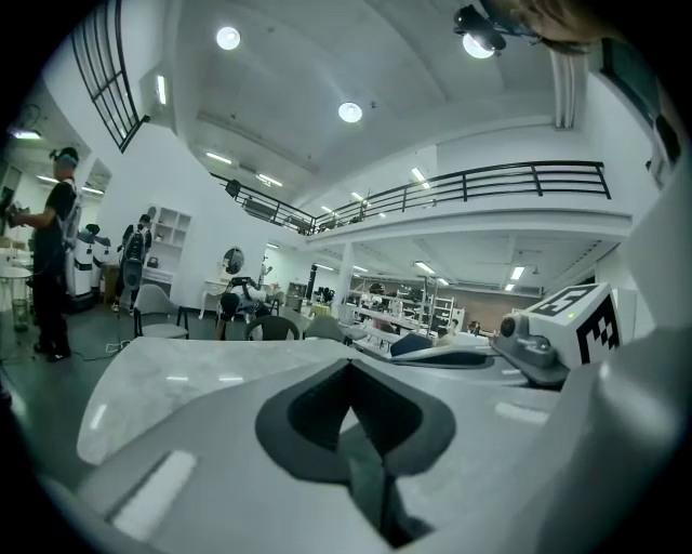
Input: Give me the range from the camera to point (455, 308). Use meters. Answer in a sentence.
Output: I'd estimate 6.09 metres.
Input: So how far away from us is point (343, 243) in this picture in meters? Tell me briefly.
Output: Around 4.21 metres.
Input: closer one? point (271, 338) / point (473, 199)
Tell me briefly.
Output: Point (271, 338).
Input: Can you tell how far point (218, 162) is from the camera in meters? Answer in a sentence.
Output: Point (218, 162) sits about 4.89 metres away.
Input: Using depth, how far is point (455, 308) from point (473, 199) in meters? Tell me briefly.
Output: 5.32 metres or so.
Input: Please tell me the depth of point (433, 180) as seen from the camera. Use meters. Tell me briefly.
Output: Around 2.72 metres.
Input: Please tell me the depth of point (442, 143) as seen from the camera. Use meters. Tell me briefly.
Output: 2.75 metres or so.
